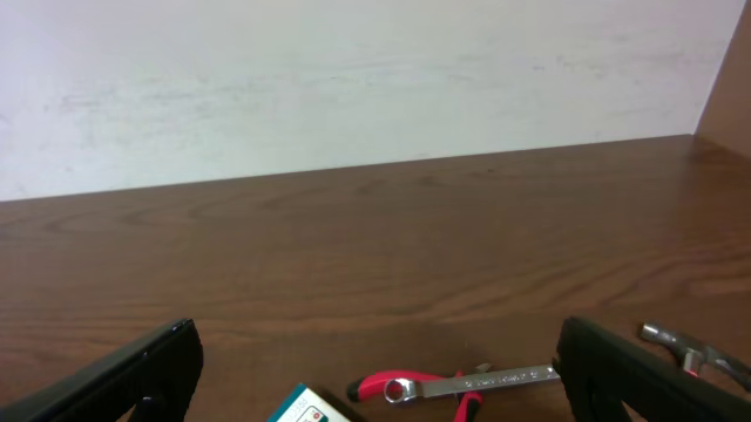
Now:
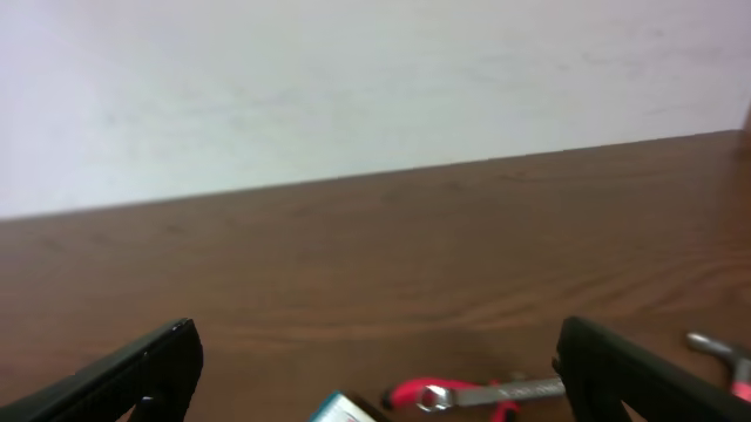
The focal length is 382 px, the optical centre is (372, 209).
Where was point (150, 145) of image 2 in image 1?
[114, 132]
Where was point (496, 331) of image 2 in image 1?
[463, 323]
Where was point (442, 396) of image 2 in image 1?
[408, 388]
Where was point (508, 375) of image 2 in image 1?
[473, 367]
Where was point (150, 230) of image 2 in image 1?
[112, 220]
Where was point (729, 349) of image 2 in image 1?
[675, 339]
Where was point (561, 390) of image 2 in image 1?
[523, 381]
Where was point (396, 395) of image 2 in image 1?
[362, 388]
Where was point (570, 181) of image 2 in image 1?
[539, 178]
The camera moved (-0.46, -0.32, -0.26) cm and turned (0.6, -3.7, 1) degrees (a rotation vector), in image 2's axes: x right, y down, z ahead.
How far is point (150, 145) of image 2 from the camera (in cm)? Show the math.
In image 1: (114, 132)
Lens distortion: small
Corrected for the turn = (114, 132) rotated by (-0.6, 3.7, -1) degrees = (148, 143)
Shift in x = 148 − 150 = -2 px, too small to triangulate
Depth by eye ≈ 61.3 cm
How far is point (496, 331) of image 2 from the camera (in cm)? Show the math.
In image 1: (463, 323)
Lens distortion: small
Corrected for the turn = (463, 323) rotated by (-0.6, 3.7, -1) degrees = (492, 328)
Shift in x = 492 − 496 = -4 px, too small to triangulate
Depth by eye ≈ 31.4 cm
